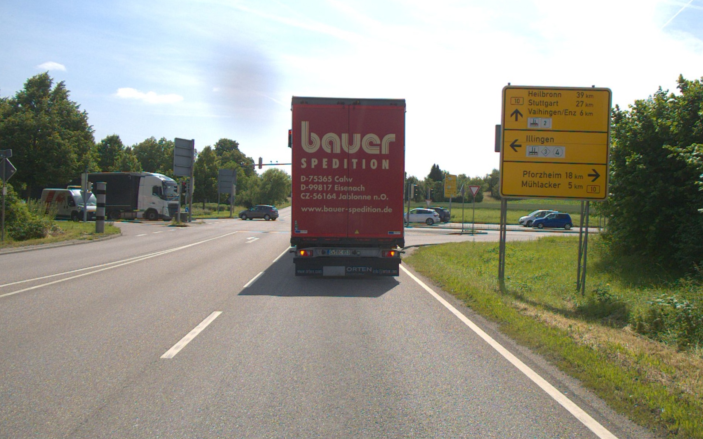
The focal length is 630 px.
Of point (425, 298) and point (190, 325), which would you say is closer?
point (190, 325)

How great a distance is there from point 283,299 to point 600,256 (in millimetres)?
13794

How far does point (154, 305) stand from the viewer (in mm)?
10005

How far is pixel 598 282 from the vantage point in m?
15.1

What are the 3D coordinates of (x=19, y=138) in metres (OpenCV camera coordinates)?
(-21.55, -5.00, 41.00)

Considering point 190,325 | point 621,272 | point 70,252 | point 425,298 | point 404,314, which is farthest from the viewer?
point 70,252

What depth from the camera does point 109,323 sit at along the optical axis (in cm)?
838

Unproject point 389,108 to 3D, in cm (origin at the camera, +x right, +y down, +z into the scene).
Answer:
(84, -235, 1392)

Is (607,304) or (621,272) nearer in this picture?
(607,304)

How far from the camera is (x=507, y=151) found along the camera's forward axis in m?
14.7

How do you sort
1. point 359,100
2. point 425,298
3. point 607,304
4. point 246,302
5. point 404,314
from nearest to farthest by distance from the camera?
point 404,314, point 246,302, point 425,298, point 607,304, point 359,100

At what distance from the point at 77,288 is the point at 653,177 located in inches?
530

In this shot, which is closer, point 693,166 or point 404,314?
point 404,314

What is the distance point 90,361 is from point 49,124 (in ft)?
132

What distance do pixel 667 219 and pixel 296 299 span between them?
10.2 metres

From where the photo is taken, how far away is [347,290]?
12178 mm

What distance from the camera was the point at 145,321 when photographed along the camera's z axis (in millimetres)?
8604

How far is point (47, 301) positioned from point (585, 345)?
8.15 meters

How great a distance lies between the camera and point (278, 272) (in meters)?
15.4

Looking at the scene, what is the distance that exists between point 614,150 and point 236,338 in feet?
41.0

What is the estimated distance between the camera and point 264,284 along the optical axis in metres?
12.8

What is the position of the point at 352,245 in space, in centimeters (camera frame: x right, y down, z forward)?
(4, 64, 1615)

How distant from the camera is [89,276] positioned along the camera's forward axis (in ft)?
46.0
